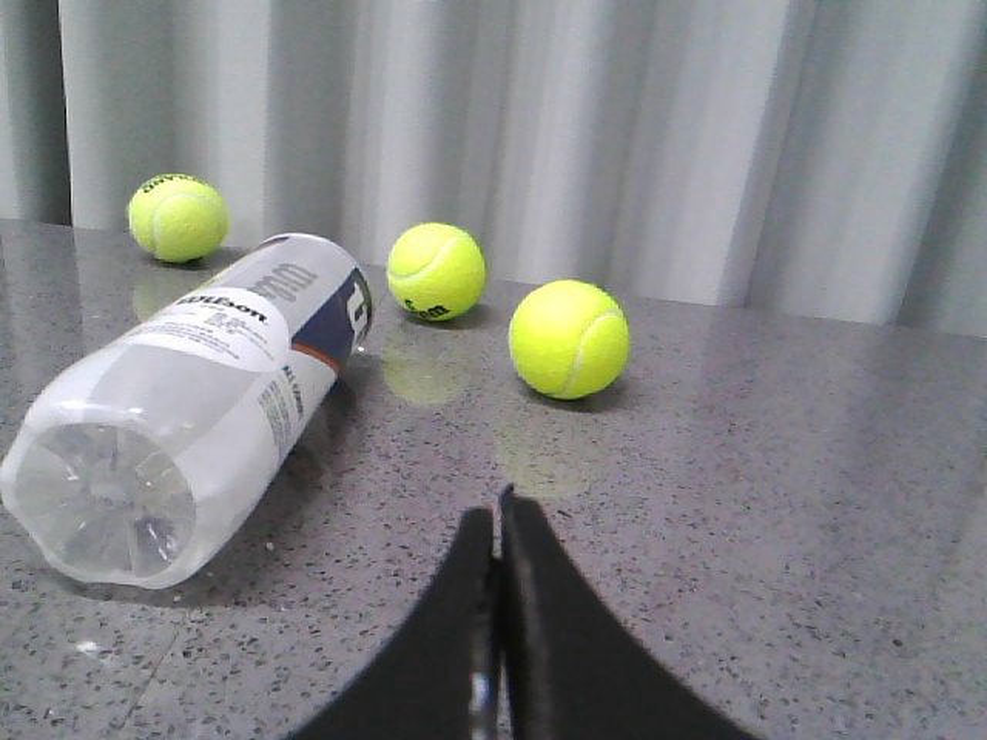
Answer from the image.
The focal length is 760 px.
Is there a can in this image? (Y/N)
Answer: Y.
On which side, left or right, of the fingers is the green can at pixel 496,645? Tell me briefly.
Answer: I can't tell, because I don't see any green can.
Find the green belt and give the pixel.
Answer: The camera can't see the green belt from here.
